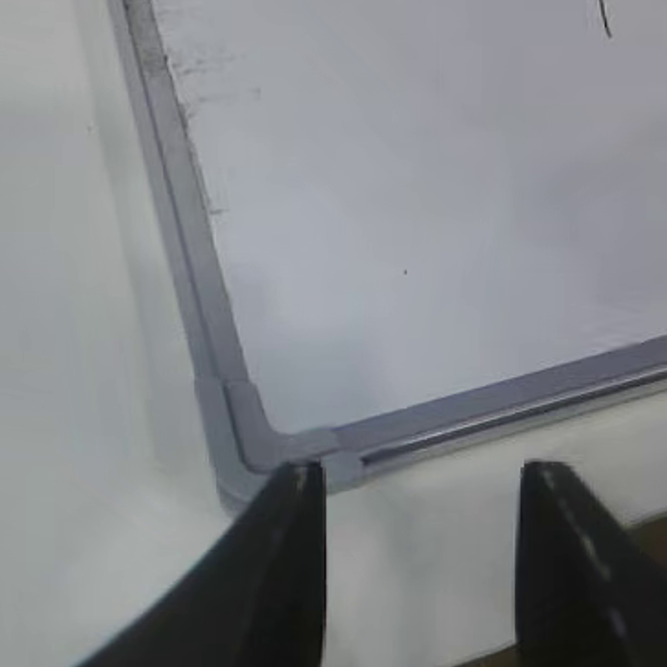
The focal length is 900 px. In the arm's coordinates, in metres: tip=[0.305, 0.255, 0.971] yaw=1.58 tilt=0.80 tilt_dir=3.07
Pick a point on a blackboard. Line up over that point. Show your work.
Blackboard: pixel (554, 402)
Going straight down, the gripper lands at: (364, 644)
Offset right in the image ≈ 0.068 m
Offset up in the image ≈ 0.083 m
Image right, in the arm's axes = (cos(yaw), sin(yaw)) = (cos(1.58), sin(1.58)) = (-0.009, 1.000)
Image up, in the arm's axes = (-sin(yaw), cos(yaw)) = (-1.000, -0.009)
Move = offset right × image right + offset up × image up = 0.068 × (-0.009, 1.000) + 0.083 × (-1.000, -0.009) = (-0.084, 0.067) m
New position = tip + move = (0.305, 0.255) + (-0.084, 0.067) = (0.221, 0.322) m
Length of the move = √((-0.084)² + 0.067²) = 0.107 m
Lined up to begin with (within 0.02 m)? 0.107 ≥ 0.02, so no
